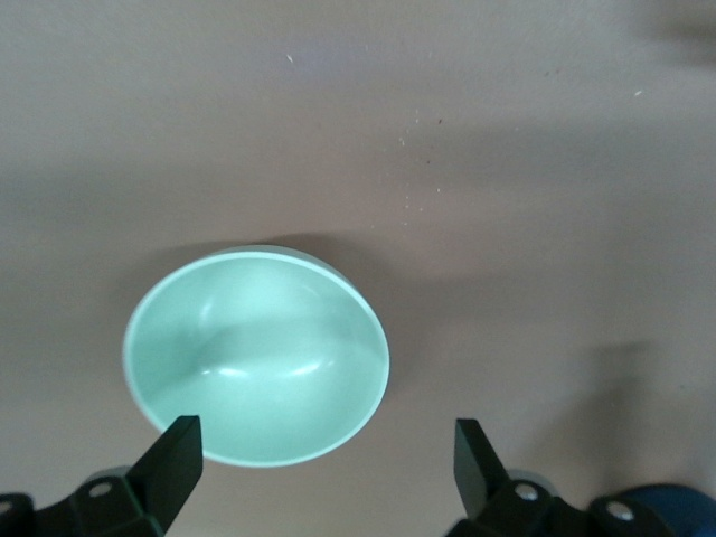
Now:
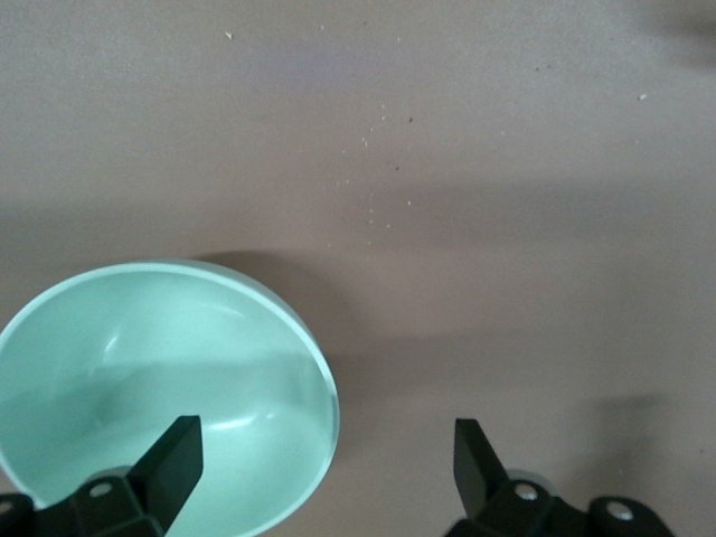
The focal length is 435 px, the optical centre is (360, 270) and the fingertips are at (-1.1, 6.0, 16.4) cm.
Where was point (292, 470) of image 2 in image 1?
[349, 405]
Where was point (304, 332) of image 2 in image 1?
[354, 290]
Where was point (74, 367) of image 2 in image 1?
[178, 330]
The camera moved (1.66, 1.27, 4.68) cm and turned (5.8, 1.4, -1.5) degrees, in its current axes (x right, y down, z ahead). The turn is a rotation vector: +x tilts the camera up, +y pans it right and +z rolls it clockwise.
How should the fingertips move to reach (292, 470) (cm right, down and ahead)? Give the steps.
Match in image 1: (349, 405)
Lens distortion: small
With the camera's turn undone = (349, 405) rotated by (-5.8, -1.4, 1.5) degrees = (333, 455)
Shift in x = 333 − 292 = 41 px
Pixels from centre = 333 − 360 = -27 px
Depth = (focal length × move right − pixels from centre × move ahead) ÷ shift = (435 × 1.66 − (-27) × 4.68) ÷ 41 = (722.1 − (-126.36)) ÷ 41 = 848.46 ÷ 41 = 20.7 cm
Right of the camera = (x − centre x) × depth ÷ focal length = (292 − 360) × 20.7 ÷ 435 = -3.2 cm
Down from the camera = (y − centre y) × depth ÷ focal length = (470 − 270) × 20.7 ÷ 435 = 9.5 cm
From the fingertips = (right, down, depth) − fingertips = (-3.2, 9.5, 20.7) − (-1.1, 6.0, 16.4) = (-2.1, 3.5, 4.3) cm
Between the fingers? no
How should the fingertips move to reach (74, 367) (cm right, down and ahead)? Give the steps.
Match in image 1: (178, 330)
Lens distortion: small
With the camera's turn undone = (178, 330) rotated by (-5.8, -1.4, 1.5) degrees = (160, 371)
Shift in x = 160 − 74 = 86 px
Pixels from centre = 160 − 360 = -200 px
Depth = (focal length × move right − pixels from centre × move ahead) ÷ shift = (435 × 1.66 − (-200) × 4.68) ÷ 86 = (722.1 − (-936)) ÷ 86 = 1658.1 ÷ 86 = 19.3 cm
Right of the camera ≈ -12.9 cm
Down from the camera ≈ 4.4 cm
From the fingertips = (right, down, depth) − fingertips = (-12.9, 4.4, 19.3) − (-1.1, 6.0, 16.4) = (-11.8, -1.6, 2.9) cm
Between the fingers? no
